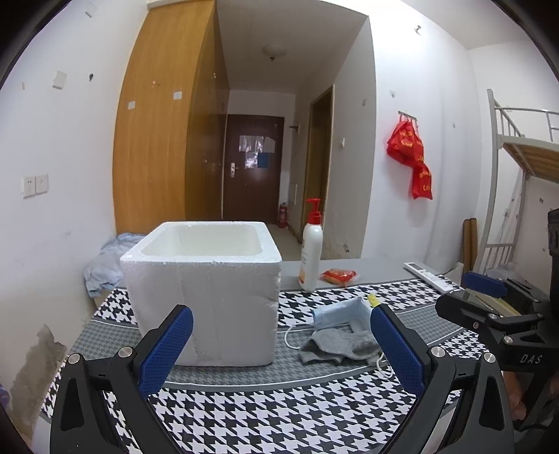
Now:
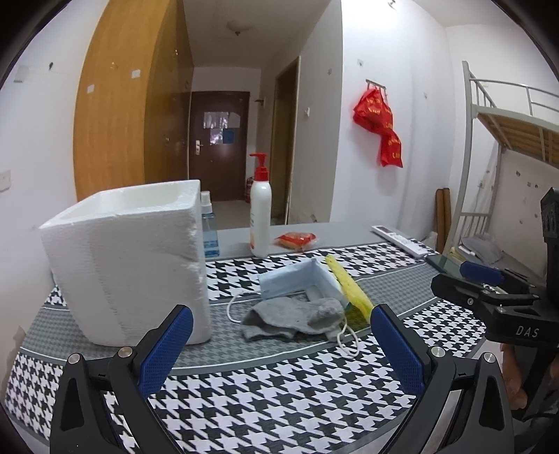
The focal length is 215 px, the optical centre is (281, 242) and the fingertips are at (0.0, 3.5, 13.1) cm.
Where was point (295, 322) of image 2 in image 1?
[344, 349]
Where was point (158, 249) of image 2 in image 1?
[249, 292]
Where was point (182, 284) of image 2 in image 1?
[263, 320]
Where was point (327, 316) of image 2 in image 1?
[370, 346]
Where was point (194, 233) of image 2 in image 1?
[279, 280]
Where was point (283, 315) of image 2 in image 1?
[334, 344]
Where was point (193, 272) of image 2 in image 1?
[274, 310]
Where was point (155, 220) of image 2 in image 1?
[251, 269]
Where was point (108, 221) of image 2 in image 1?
[205, 266]
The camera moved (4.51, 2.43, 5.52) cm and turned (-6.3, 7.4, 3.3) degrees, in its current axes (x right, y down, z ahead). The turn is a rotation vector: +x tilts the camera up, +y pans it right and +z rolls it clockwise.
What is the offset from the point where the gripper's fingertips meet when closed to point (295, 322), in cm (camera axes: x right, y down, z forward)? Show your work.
In image 1: (344, 349)
Lens distortion: too large to triangulate
Depth ≈ 24.2 cm
Right of the camera ≈ 1.7 cm
Down from the camera ≈ 9.4 cm
From the fingertips = (right, down, depth) - fingertips = (1.7, 9.4, 24.2) - (0.0, 3.5, 13.1) = (1.7, 5.9, 11.1) cm
Between the fingers? no
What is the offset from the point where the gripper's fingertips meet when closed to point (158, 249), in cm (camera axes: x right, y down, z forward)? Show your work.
In image 1: (249, 292)
Lens distortion: too large to triangulate
Depth ≈ 16.2 cm
Right of the camera ≈ -10.4 cm
Down from the camera ≈ 0.6 cm
From the fingertips = (right, down, depth) - fingertips = (-10.4, 0.6, 16.2) - (0.0, 3.5, 13.1) = (-10.4, -2.9, 3.1) cm
Between the fingers? no
